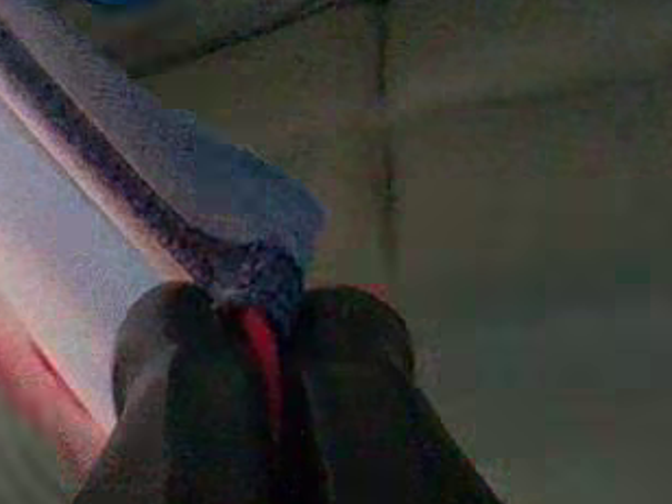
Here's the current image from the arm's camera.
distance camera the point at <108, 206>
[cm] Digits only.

9.8

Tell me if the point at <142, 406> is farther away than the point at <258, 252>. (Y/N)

N.

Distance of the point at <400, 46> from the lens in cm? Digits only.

77.4

